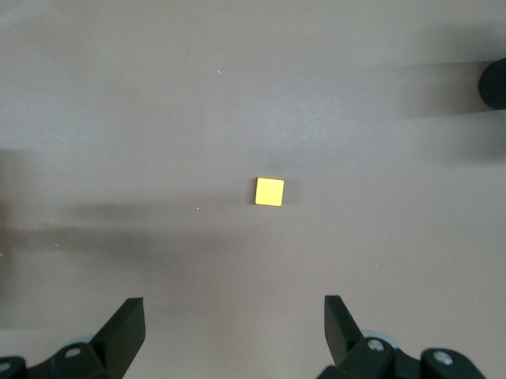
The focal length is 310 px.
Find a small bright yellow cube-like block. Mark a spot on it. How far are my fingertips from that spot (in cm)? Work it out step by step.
Where the fingertips would meet: at (234, 302), depth ≈ 16.4 cm
Small bright yellow cube-like block: at (269, 189), depth ≈ 57.6 cm
Forward = object depth - fingertip depth = 57.6 - 16.4 = 41.2 cm
Right of the fingertips ≈ 3.9 cm
Down from the fingertips ≈ -6.3 cm
Total distance = sqrt(forward^2 + right^2 + down^2) = sqrt(41.2^2 + 3.9^2 + (-6.3)^2) = 41.9 cm
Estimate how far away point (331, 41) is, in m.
0.59
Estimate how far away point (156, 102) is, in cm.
60.4
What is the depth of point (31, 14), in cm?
58.6
